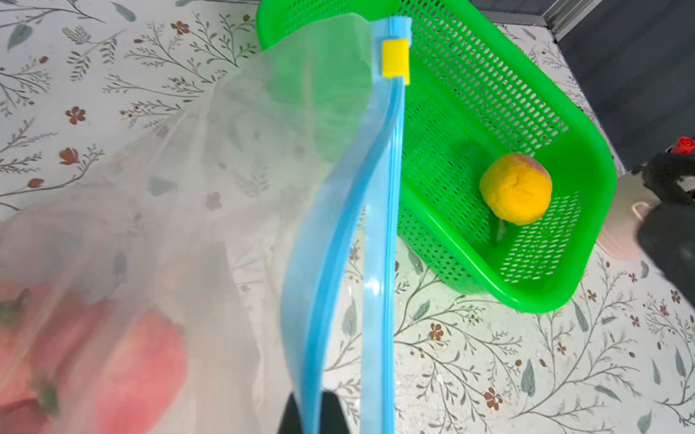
With the point at (435, 219) set to zero depth, the point at (671, 373) sits at 186 millimetres.
From the viewpoint of this photo, the point at (608, 100) is 756 millimetres away.
Along the camera's viewing axis, the point at (578, 80) is 795 millimetres out.
Going straight from the point at (48, 40) to the point at (608, 100) covers 797 millimetres.
The camera is separated from the point at (48, 40) by 399 millimetres.
